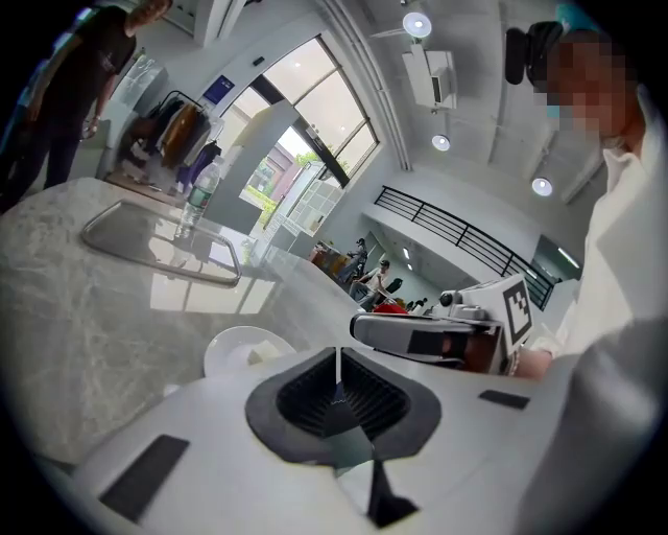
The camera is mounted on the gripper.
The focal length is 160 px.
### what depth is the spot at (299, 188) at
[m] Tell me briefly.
The depth is 3.71 metres.

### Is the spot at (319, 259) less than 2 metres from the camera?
no

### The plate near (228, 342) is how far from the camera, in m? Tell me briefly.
Roughly 0.18 metres.

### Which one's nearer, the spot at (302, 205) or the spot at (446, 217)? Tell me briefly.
I'd say the spot at (302, 205).

